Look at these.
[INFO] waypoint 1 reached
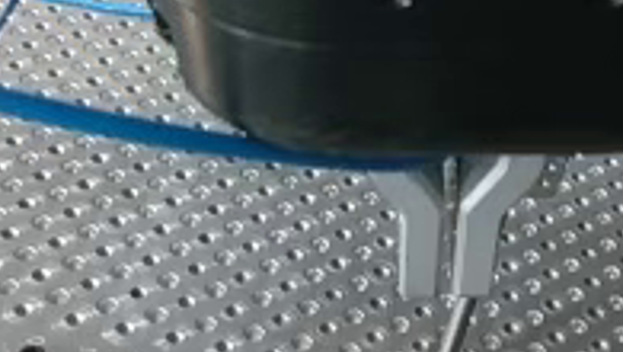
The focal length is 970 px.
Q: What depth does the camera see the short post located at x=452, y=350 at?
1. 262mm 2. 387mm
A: 2. 387mm
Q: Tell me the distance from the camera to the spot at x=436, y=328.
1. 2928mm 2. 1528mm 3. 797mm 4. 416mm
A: 4. 416mm
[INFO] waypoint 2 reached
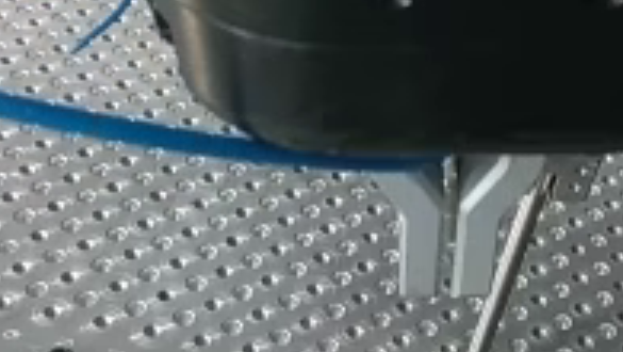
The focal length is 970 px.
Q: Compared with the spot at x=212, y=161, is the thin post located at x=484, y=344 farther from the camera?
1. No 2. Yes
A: 1. No
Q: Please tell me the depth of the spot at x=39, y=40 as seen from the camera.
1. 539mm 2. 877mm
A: 1. 539mm
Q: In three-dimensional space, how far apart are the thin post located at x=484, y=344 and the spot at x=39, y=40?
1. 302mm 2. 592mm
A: 1. 302mm
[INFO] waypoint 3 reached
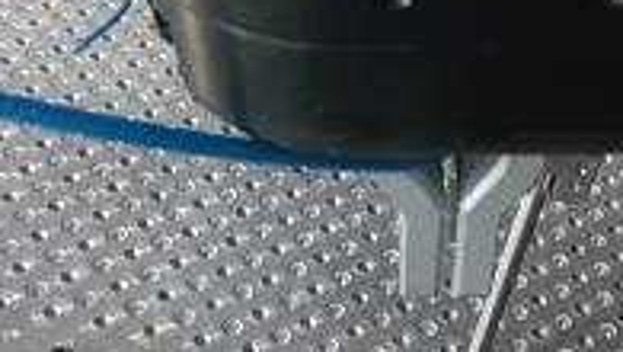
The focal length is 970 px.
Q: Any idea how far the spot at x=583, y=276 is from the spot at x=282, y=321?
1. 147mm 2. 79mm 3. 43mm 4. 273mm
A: 1. 147mm
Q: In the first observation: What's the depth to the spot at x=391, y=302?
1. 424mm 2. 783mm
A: 1. 424mm
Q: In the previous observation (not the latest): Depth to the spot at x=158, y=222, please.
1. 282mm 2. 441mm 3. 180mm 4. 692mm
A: 2. 441mm
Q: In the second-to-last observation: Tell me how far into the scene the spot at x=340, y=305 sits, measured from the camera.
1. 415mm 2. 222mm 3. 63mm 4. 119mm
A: 1. 415mm
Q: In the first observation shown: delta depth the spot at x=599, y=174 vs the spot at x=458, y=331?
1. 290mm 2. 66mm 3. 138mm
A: 3. 138mm
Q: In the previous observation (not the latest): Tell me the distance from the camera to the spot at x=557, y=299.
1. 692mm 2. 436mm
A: 2. 436mm
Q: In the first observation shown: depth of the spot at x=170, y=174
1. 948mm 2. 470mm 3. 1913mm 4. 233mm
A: 2. 470mm
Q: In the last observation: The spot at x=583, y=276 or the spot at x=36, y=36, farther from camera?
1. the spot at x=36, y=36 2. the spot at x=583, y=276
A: 1. the spot at x=36, y=36
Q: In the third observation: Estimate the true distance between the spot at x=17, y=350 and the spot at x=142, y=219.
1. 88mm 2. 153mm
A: 1. 88mm
